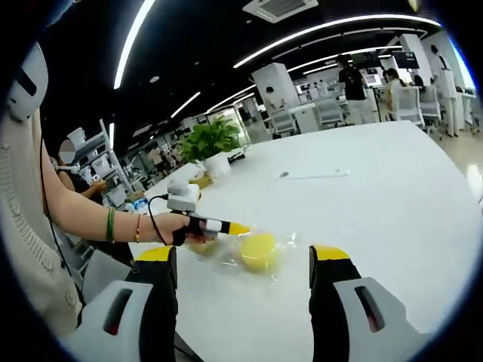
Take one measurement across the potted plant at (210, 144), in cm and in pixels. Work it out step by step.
Real size ≈ 27.9 cm
Opposite edges: (201, 161), (226, 120)
Size in pixels = √((226 - 201)² + (161 - 120)²) = 48 px
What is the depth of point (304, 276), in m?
0.224
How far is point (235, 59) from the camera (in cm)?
341.1
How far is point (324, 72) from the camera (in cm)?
449.7
